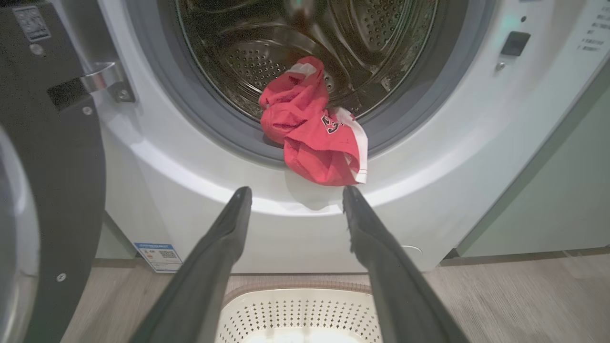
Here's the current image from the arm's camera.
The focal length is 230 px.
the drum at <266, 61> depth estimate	55cm
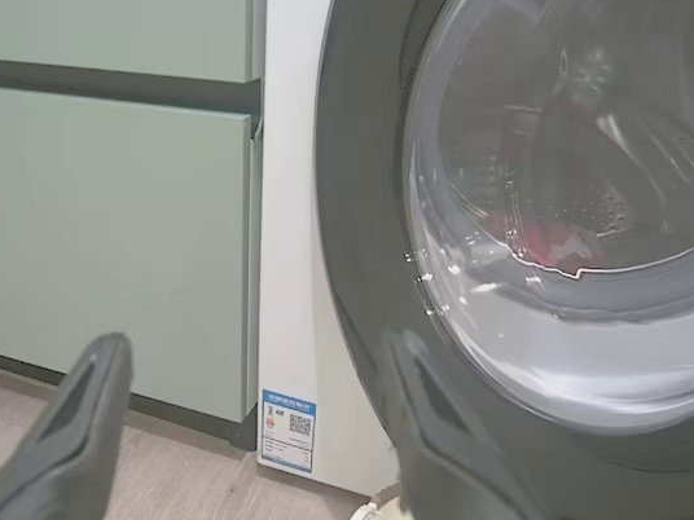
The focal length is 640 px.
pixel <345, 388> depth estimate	71cm
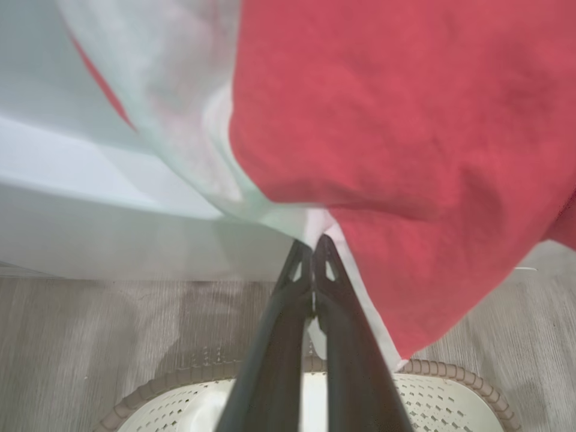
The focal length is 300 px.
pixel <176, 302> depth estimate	36cm
